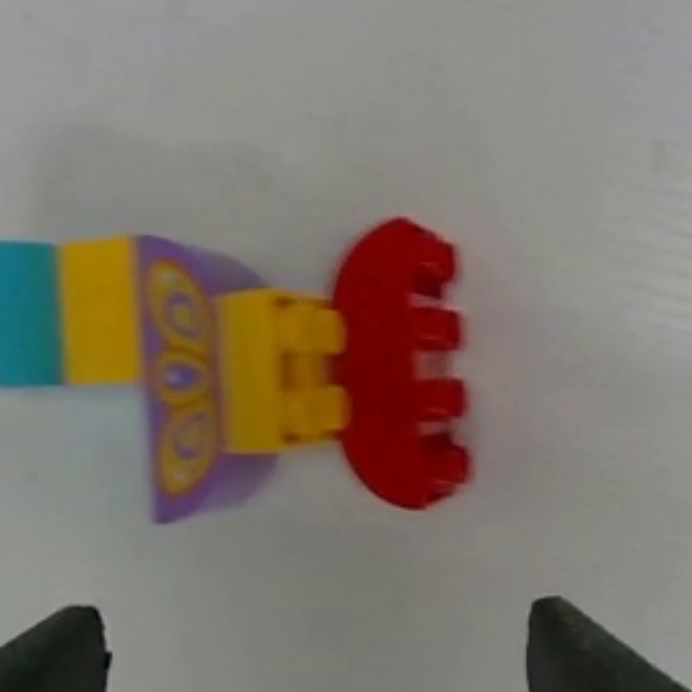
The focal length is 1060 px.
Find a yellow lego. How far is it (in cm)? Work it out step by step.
Pixel: (279, 335)
Opposite edges: (278, 293), (288, 448)
Span in pixels = √((288 - 278)² + (448 - 293)²) = 155 px
Real span ≈ 3.1 cm
Depth = focal length × real span / span in pixels = 1060 × 3.1 / 155 = 21.2 cm
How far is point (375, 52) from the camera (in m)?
0.26
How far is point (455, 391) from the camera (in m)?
0.25
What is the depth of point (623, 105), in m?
0.24
